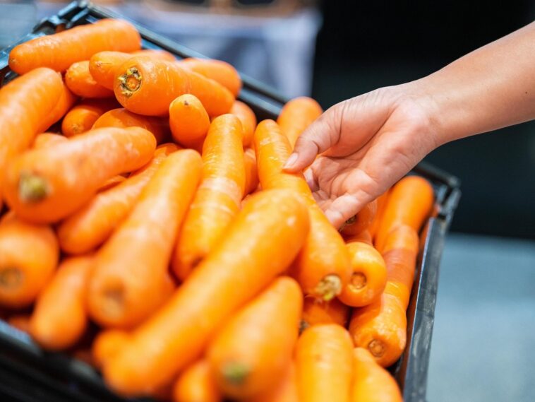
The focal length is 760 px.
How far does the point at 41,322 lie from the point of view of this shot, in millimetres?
Somewhere near 519 mm.
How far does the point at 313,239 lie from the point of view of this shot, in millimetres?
Somewhere near 609 mm.
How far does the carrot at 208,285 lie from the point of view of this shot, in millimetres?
Somewhere near 533 mm.
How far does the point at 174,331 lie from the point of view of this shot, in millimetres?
Somewhere near 510 mm.
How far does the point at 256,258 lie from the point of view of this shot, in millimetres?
Somewhere near 554 mm.
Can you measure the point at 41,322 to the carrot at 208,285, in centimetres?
Best guess: 11.6 cm.
